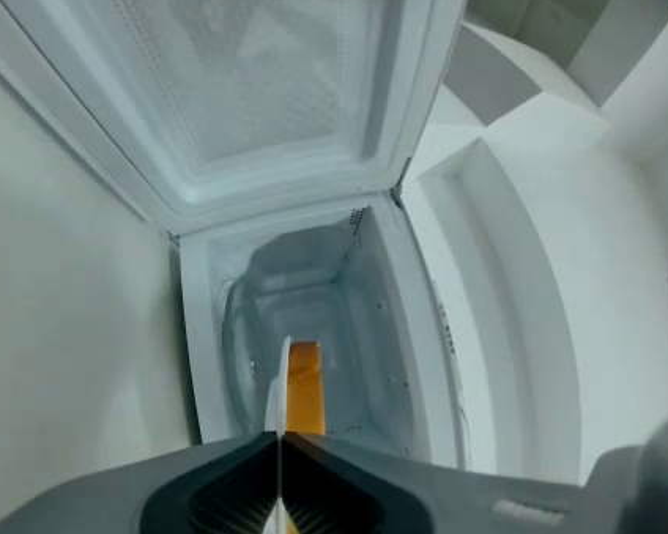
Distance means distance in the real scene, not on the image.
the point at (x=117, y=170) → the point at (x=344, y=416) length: 0.49 meters.
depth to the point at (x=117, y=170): 0.13 meters.
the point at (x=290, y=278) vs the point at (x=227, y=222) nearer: The point at (x=227, y=222).
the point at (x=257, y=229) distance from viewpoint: 0.25 meters.
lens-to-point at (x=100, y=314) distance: 0.11 meters.
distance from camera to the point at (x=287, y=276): 0.46 meters.
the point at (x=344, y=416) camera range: 0.40 meters.
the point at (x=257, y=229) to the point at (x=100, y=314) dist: 0.17 meters.
